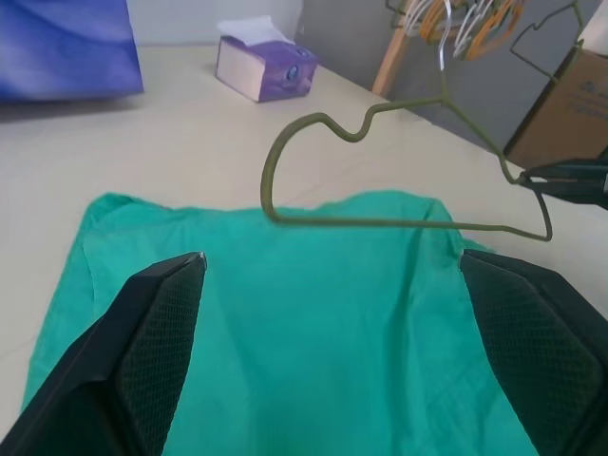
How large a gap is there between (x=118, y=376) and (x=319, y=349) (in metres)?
0.179

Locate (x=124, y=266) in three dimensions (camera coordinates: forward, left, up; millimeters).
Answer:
(238, 114, -23)

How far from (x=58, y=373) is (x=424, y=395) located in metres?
0.205

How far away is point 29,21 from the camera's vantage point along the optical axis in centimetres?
30.4

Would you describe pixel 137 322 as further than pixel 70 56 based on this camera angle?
No

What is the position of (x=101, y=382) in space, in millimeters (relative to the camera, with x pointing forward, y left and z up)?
(57, 31, -23)

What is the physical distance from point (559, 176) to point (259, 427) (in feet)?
0.855

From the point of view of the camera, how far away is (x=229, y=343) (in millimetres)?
215

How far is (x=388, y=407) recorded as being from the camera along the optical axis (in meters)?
0.211

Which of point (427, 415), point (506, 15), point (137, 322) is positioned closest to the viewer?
point (137, 322)

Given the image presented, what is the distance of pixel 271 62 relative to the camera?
0.506 meters

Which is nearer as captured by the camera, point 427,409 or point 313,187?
point 427,409

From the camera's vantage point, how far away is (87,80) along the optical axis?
1.183 ft

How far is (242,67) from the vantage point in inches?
20.81

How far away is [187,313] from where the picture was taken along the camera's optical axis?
0.090m

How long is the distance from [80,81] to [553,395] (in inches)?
16.79

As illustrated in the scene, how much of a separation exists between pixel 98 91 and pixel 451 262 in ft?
1.223

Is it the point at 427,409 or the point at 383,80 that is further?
the point at 383,80

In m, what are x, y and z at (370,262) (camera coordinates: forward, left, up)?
(0.277, -0.048, -0.024)

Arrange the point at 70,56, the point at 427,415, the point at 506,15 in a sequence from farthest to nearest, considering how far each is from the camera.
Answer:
the point at 506,15 → the point at 70,56 → the point at 427,415

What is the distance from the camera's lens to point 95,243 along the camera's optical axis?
0.245 m

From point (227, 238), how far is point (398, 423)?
6.32 inches

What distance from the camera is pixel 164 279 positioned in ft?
0.255
